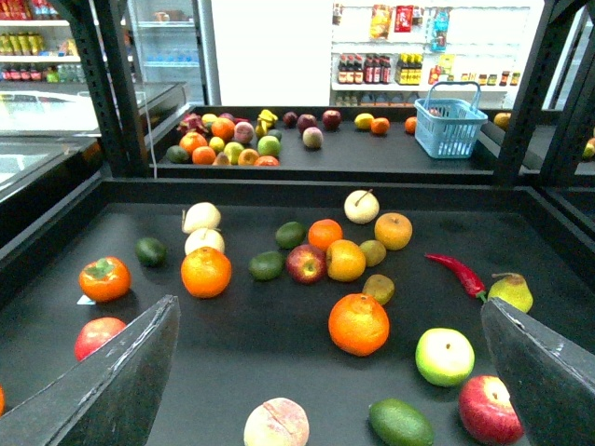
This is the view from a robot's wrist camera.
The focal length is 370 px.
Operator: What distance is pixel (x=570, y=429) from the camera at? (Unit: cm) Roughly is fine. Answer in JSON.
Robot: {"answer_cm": 7}
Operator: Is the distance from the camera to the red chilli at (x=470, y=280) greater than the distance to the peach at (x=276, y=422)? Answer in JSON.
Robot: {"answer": true}
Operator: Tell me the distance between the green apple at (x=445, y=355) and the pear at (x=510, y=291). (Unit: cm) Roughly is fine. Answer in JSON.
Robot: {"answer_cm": 22}
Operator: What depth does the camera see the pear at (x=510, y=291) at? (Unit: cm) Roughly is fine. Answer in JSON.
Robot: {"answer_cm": 66}
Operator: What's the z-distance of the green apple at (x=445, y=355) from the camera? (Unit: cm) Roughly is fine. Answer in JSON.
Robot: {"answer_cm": 54}
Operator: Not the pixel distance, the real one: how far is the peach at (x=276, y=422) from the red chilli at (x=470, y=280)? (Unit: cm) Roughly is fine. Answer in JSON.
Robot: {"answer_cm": 50}
